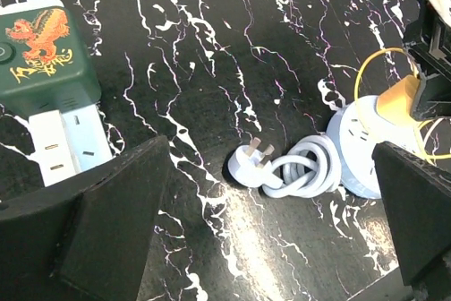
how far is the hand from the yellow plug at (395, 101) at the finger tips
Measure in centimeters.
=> 20.5 cm
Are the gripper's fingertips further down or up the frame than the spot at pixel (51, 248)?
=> up
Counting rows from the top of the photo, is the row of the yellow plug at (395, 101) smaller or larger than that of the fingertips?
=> smaller
